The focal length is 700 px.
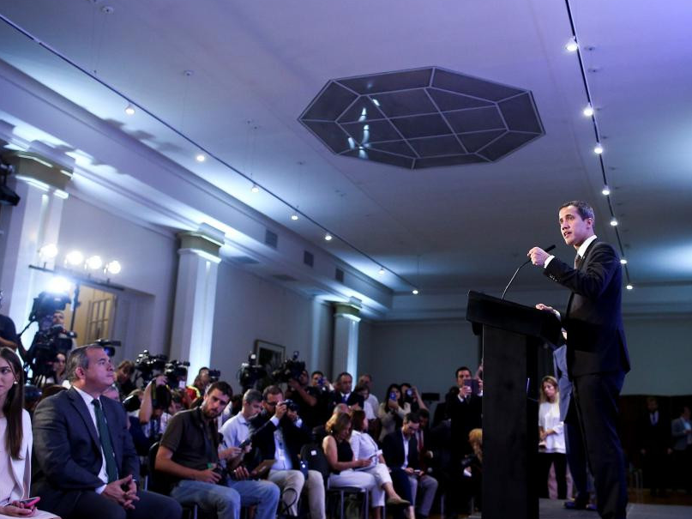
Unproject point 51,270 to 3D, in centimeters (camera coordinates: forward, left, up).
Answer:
(714, 298, -12)

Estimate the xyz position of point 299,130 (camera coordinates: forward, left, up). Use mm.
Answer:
(7468, 490, 1364)

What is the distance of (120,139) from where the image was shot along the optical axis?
772 centimetres

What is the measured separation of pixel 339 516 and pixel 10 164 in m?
4.62

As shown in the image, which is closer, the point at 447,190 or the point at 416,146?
the point at 416,146

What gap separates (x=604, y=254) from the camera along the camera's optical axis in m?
2.48

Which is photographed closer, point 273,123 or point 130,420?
point 130,420

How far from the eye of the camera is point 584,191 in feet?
29.4

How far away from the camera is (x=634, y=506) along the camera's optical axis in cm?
372

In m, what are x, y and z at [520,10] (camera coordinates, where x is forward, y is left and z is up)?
(5.26, -1.31, 1.86)

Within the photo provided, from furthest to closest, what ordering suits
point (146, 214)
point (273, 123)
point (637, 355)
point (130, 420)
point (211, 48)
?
point (637, 355), point (146, 214), point (273, 123), point (211, 48), point (130, 420)

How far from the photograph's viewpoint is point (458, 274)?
45.8ft

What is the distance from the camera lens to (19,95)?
256 inches

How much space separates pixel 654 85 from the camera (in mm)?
6273

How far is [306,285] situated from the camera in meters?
12.6

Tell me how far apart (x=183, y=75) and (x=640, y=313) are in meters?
11.2

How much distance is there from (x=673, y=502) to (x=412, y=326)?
766 centimetres

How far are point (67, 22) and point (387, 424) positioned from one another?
15.6ft

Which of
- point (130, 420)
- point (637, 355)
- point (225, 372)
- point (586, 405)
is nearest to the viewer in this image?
point (586, 405)

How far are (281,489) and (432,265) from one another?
8608mm

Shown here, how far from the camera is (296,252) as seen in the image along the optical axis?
11523 mm

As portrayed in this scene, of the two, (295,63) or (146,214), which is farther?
(146,214)

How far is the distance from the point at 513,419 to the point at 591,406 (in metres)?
0.27
